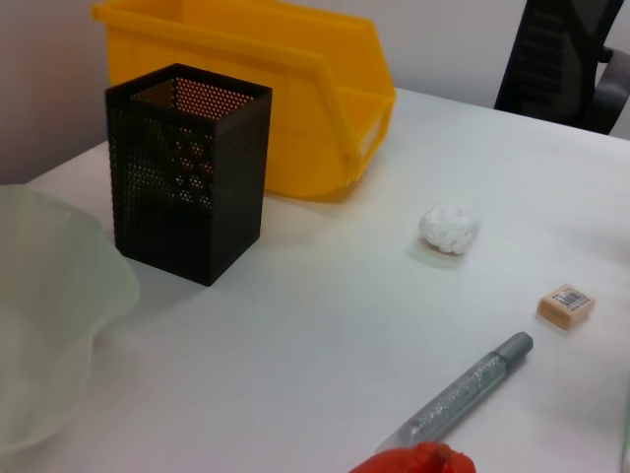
Input: Because of the pen holder at 189,127, which side of the frame is the safe lane, right or left?
(A) right (B) left
Output: (A)
Input: After spinning the image a half circle, would the pen holder at 189,127 lie right or left of centre?
(A) left (B) right
Output: (B)
Input: If a lidar swept both from the same distance, which of the eraser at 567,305 or the pen holder at 189,127 would it hit with more beams?
(A) the eraser (B) the pen holder
Output: (B)
